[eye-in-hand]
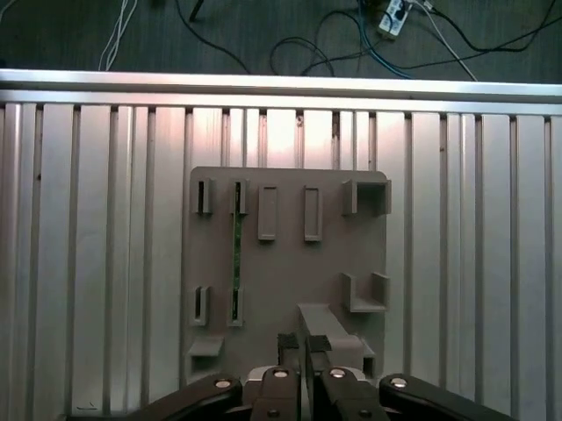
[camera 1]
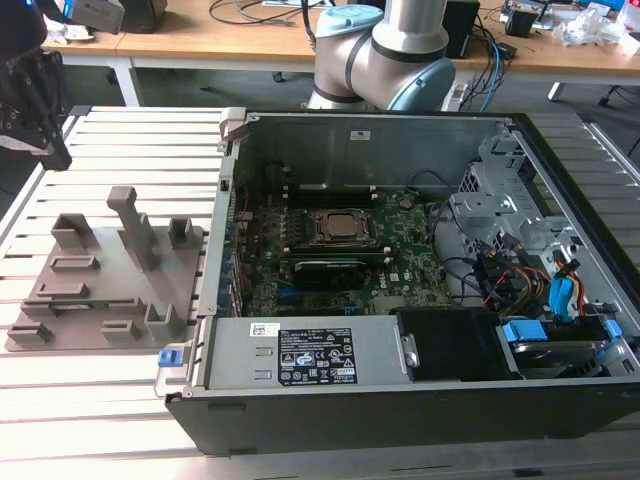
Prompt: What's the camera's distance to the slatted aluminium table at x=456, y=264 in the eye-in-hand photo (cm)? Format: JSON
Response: {"value_cm": 37.6}

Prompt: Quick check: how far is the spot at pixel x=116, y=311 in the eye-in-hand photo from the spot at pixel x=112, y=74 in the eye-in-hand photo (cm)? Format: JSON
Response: {"value_cm": 25.4}

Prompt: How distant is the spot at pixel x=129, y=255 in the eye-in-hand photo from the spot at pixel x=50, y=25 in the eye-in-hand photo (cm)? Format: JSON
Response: {"value_cm": 128.8}

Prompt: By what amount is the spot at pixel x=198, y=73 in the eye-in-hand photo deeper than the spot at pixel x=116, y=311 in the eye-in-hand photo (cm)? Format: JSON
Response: {"value_cm": 85.9}

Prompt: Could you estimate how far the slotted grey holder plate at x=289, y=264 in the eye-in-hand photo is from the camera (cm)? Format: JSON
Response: {"value_cm": 36.3}

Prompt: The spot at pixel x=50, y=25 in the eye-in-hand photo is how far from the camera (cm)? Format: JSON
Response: {"value_cm": 121.7}

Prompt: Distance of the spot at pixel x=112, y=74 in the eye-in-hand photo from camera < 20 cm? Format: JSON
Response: {"value": false}

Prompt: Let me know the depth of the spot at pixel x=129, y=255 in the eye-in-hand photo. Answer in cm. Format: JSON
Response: {"value_cm": 36.6}

